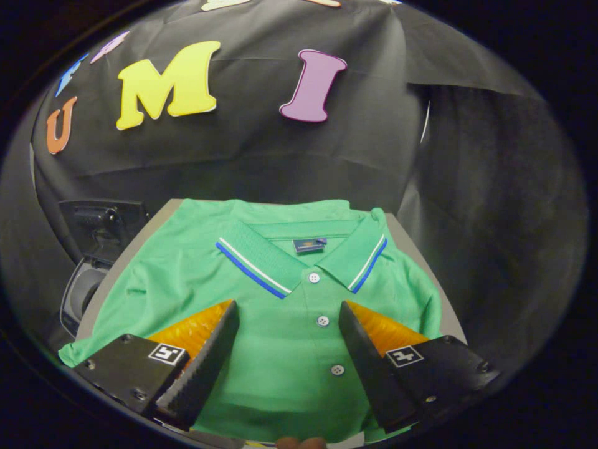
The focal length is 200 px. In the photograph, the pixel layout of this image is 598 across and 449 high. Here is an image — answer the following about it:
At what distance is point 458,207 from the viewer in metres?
0.394

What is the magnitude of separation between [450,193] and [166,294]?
0.615 meters

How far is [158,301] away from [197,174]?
53.3 centimetres

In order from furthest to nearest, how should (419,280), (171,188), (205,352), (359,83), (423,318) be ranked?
(171,188), (359,83), (419,280), (423,318), (205,352)

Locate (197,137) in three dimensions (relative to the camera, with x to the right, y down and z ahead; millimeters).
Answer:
(-288, -288, 470)

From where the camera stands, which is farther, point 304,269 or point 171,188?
point 171,188

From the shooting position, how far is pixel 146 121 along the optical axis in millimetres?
382

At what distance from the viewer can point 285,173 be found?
0.585 meters

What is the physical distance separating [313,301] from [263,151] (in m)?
0.511

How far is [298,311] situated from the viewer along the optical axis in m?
0.140

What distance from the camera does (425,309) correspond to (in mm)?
136

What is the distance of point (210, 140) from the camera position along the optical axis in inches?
19.14

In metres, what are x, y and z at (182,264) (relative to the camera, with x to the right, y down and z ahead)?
(-0.110, 0.043, 0.163)

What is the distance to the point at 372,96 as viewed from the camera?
0.432 meters

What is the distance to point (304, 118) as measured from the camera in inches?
19.12

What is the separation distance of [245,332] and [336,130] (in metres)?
0.578

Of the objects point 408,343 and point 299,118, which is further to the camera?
point 299,118

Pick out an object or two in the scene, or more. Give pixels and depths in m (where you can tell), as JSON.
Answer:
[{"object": "green polo shirt", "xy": [276, 299], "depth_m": 0.148}, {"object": "tabletop", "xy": [108, 287]}]
